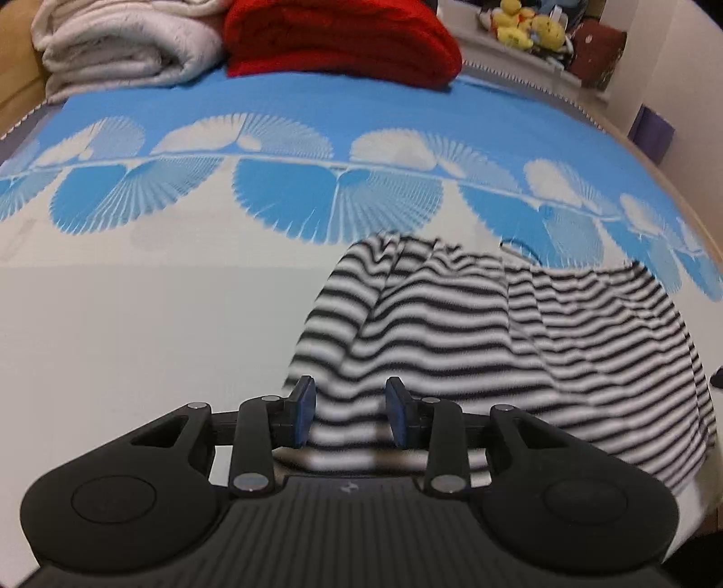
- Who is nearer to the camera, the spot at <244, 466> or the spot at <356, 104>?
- The spot at <244, 466>.
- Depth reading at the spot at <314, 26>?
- Roughly 56.1 cm.
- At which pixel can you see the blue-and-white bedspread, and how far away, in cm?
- <135, 316>, 24.6 cm
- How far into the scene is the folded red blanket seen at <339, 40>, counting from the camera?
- Roughly 60.6 cm.
